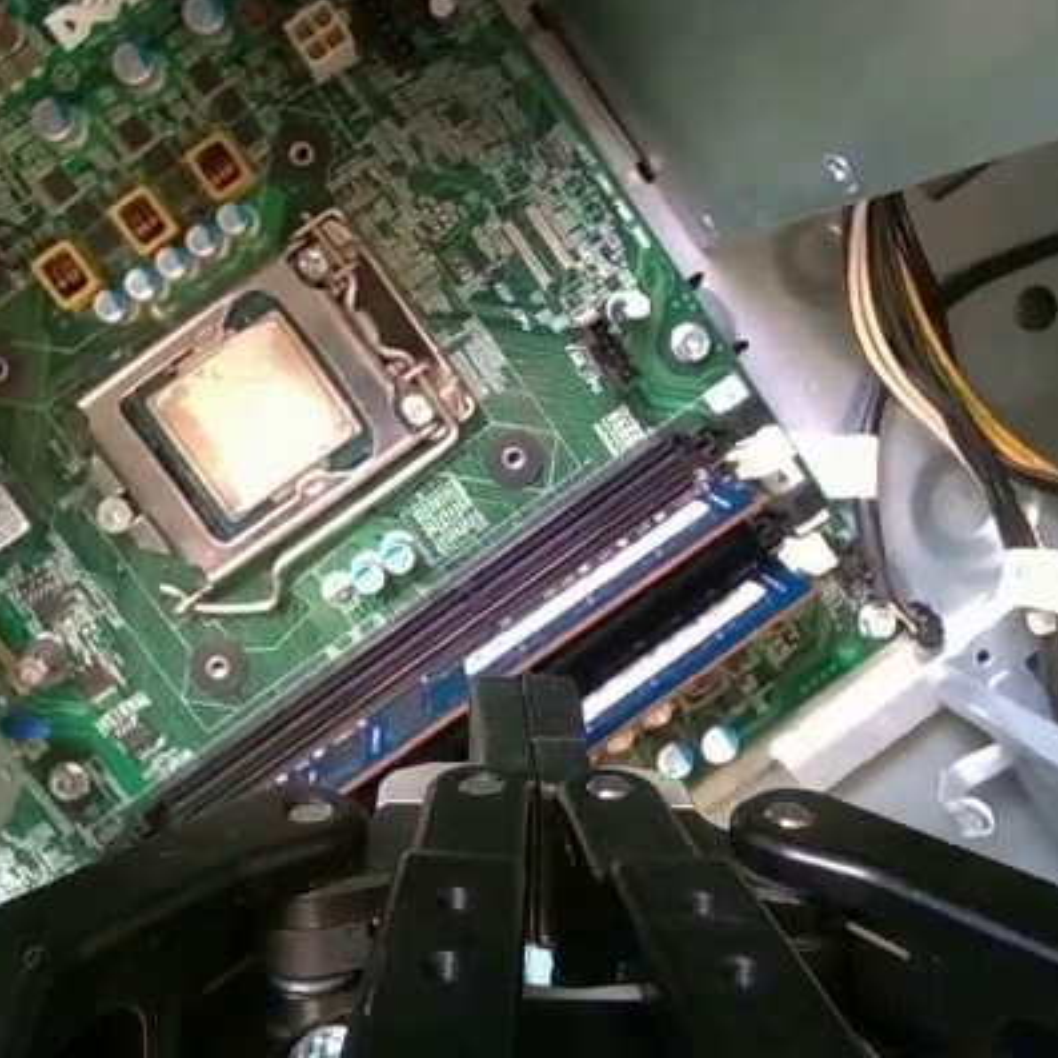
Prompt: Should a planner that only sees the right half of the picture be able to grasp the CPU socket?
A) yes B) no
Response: B

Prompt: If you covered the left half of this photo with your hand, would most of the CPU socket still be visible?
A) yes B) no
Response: B

